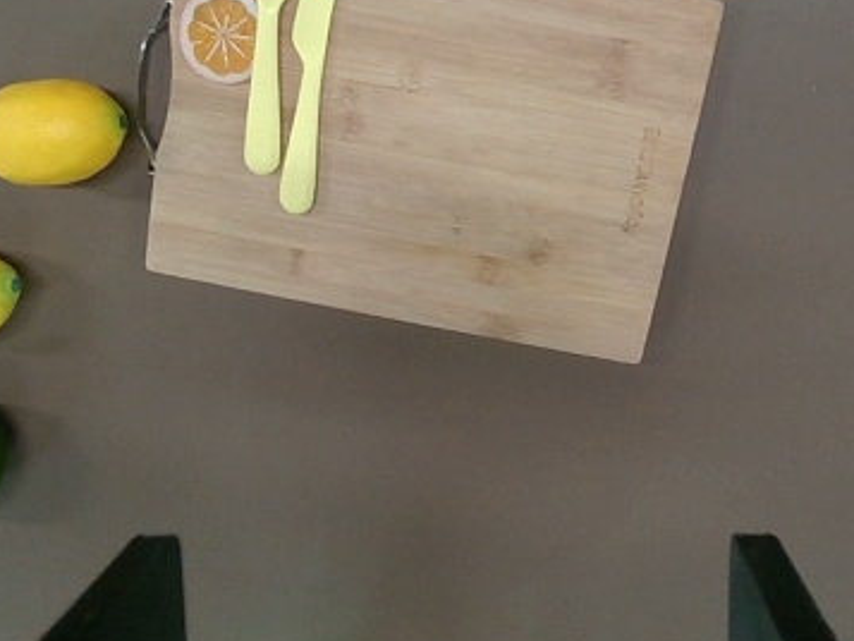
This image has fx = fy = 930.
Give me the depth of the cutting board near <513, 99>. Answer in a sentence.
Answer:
The scene depth at the cutting board near <513, 99> is 0.571 metres.
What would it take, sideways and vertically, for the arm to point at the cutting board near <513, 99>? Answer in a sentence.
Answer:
Depth aside, aligning with the cutting board near <513, 99> needs a move of 0.007 metres to the right and 0.090 metres up.
